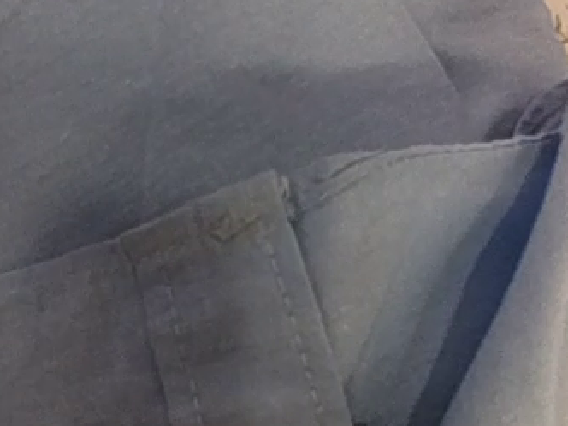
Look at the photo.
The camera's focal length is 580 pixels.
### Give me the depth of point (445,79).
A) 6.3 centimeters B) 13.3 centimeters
B)

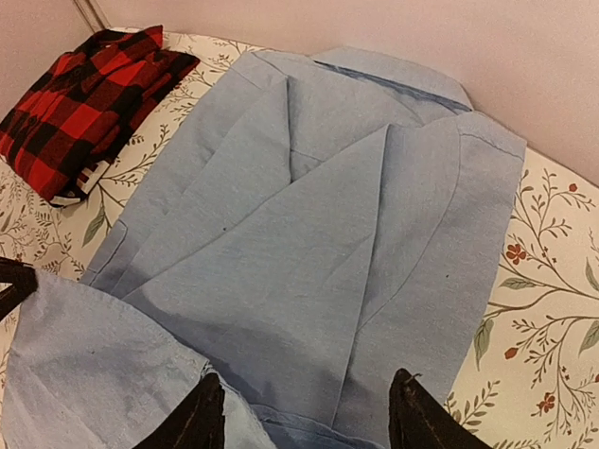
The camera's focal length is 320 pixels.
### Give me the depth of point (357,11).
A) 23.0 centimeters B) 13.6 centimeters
A)

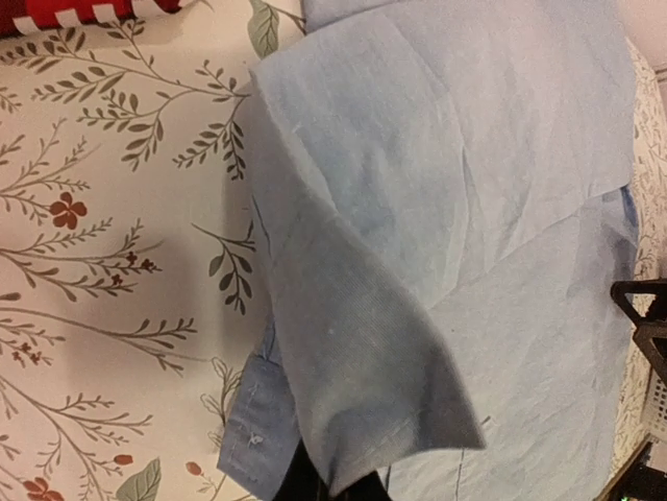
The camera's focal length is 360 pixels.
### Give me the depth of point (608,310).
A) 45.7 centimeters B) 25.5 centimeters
B)

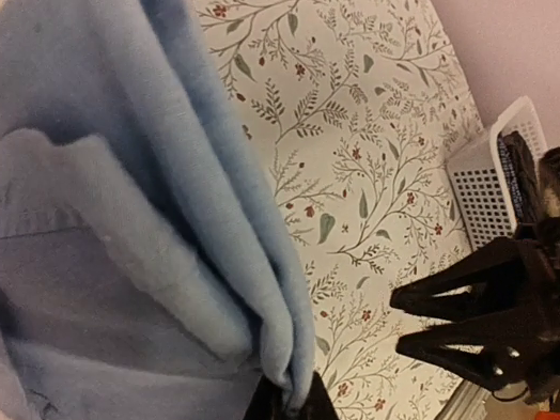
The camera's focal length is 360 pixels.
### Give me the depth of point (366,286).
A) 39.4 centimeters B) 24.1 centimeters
A)

